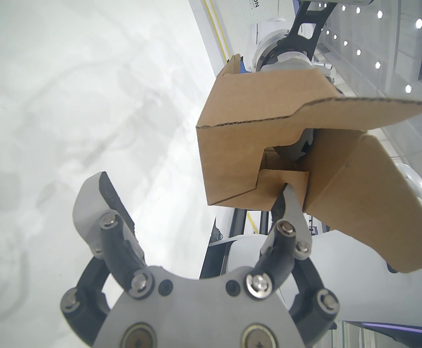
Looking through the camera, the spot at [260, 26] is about 23.1 cm away.
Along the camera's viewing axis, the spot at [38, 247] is 14.2 cm out.
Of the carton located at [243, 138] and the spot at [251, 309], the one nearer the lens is the spot at [251, 309].
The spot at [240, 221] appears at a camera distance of 231.3 cm.
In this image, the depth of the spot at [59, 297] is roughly 15.0 cm.
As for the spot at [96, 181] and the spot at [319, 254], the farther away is the spot at [319, 254].
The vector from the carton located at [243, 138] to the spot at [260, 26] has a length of 27.0 cm.
